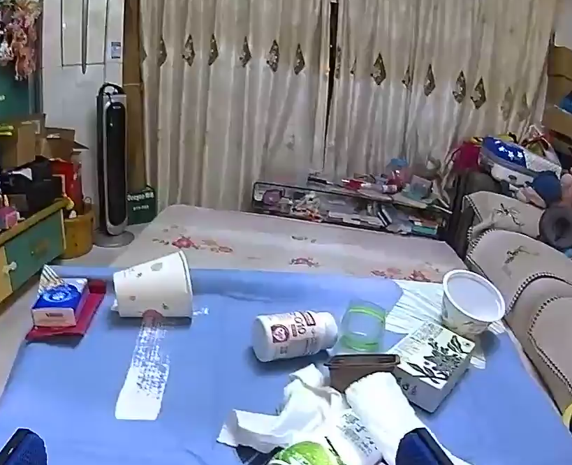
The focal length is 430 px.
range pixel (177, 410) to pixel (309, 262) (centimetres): 170.4
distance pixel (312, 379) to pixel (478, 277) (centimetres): 31.3
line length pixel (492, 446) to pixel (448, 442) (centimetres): 5.1
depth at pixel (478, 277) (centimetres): 56.1
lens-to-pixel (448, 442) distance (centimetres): 34.9
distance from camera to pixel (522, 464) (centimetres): 32.6
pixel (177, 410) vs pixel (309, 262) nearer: pixel (177, 410)
